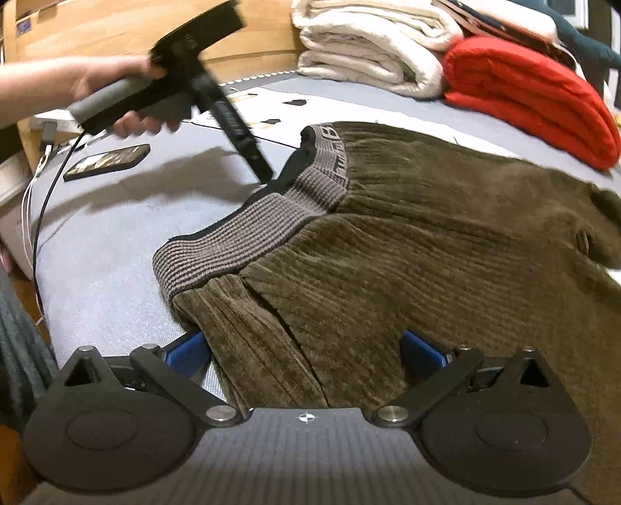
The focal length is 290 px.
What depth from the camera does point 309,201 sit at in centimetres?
22.3

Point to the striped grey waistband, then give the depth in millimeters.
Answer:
(248, 237), 186 millimeters

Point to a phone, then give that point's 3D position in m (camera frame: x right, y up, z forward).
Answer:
(107,161), at (-0.318, 0.156, 0.359)

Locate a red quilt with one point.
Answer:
[532, 97]

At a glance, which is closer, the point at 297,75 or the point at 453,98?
the point at 453,98

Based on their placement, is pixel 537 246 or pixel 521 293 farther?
pixel 537 246

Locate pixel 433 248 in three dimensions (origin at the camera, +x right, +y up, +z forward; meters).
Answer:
(0.084, 0.008, 0.181)

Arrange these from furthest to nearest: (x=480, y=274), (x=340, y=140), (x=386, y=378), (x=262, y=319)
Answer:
(x=340, y=140), (x=480, y=274), (x=262, y=319), (x=386, y=378)

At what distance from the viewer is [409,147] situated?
330 millimetres

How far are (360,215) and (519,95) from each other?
74.8 centimetres

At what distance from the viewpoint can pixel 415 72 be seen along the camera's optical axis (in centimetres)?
65.1

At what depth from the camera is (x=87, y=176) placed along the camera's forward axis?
34.8 cm

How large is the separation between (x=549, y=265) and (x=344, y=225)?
17.2cm

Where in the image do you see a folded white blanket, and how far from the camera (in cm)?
(369, 51), 71.9 cm

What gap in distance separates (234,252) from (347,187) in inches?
4.82

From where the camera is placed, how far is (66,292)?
6.83 inches

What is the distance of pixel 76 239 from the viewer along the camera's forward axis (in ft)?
0.745

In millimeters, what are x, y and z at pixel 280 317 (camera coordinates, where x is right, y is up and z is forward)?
(-14, -30, 150)

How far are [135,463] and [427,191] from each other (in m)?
0.279

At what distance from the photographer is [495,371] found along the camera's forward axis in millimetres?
72

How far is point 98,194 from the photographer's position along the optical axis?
0.977 feet
